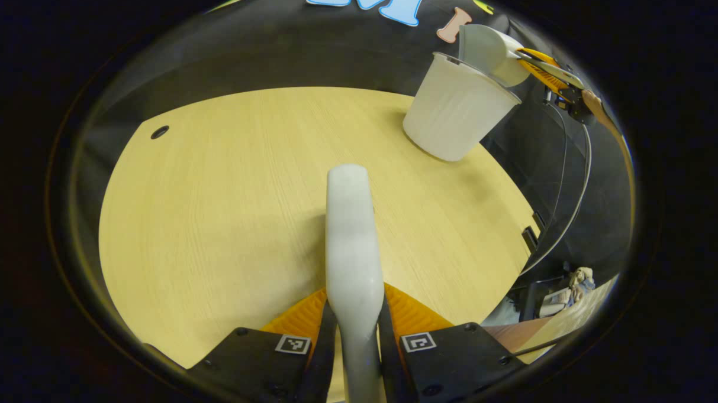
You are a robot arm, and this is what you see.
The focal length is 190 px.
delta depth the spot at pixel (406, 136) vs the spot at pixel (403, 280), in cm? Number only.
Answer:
24.4
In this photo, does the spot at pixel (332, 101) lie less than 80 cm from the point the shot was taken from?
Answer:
yes
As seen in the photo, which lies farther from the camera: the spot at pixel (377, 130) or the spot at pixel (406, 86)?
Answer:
spot at pixel (406, 86)
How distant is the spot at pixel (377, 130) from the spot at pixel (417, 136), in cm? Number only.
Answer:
10.6
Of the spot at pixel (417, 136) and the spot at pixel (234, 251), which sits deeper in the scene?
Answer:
spot at pixel (417, 136)
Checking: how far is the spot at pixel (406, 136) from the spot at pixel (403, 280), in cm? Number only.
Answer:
41.0
